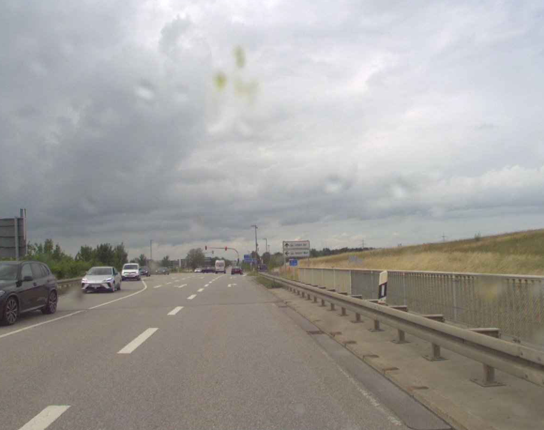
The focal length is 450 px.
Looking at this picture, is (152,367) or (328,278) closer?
(152,367)

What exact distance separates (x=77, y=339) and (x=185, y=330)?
94.0 inches

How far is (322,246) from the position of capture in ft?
96.4

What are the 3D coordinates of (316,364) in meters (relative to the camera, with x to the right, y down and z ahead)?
(0.65, 2.21, 6.72)

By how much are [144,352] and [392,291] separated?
604 cm

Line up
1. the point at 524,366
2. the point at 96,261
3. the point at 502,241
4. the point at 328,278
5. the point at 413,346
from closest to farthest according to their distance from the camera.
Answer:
the point at 524,366
the point at 413,346
the point at 328,278
the point at 502,241
the point at 96,261

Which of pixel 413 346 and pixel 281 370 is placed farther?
pixel 413 346

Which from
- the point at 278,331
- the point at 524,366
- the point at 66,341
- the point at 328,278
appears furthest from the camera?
the point at 328,278

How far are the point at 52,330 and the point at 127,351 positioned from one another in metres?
3.84

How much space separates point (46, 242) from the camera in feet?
158

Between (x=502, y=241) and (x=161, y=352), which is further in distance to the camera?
(x=502, y=241)

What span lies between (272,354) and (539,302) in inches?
152

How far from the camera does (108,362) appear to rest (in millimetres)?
6697

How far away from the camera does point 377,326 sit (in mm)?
9201

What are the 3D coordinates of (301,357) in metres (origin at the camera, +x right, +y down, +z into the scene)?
(0.45, 2.24, 7.13)

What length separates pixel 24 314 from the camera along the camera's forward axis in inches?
472

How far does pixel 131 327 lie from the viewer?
10.8 metres

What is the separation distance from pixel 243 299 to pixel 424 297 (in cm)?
1196

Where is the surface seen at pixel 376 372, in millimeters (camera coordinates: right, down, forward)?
(1389, 2112, 6146)

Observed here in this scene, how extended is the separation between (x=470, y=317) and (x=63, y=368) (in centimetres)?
636

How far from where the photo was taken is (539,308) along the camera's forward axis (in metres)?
5.82

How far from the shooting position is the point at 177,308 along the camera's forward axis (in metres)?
15.6

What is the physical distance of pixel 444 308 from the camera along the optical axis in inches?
326
